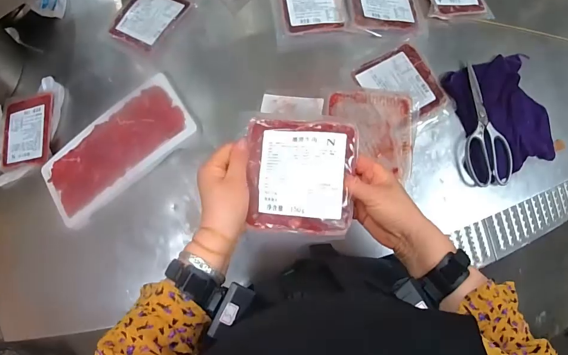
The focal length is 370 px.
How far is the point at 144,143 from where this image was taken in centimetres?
54.0

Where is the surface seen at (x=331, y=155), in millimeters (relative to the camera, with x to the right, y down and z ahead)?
(55, -26, 416)

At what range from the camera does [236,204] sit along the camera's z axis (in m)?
0.411

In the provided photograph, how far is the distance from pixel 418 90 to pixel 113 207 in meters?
0.533

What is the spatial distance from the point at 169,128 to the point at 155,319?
0.306 meters

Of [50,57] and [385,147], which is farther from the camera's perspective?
[50,57]

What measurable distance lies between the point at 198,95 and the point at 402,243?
0.397 metres

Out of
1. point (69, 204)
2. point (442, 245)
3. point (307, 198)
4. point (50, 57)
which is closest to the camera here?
point (442, 245)

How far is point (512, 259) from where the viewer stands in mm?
1336

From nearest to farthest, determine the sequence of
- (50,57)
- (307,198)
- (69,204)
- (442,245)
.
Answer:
(442,245), (307,198), (69,204), (50,57)

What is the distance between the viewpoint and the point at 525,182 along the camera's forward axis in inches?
22.06

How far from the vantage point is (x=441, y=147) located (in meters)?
0.567

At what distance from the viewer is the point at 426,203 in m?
0.555

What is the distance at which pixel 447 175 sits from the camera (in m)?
0.559

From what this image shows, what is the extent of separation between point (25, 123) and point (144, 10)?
0.320 metres

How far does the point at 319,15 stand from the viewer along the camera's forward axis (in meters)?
0.587

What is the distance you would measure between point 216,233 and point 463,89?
474mm

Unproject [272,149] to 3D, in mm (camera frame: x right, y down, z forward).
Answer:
(-14, -33, 435)

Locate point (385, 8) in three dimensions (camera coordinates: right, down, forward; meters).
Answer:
(0.180, -0.303, 0.586)

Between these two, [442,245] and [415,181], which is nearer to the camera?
[442,245]

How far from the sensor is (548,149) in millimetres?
550

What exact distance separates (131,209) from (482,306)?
50.5 centimetres

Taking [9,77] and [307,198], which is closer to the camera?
[307,198]
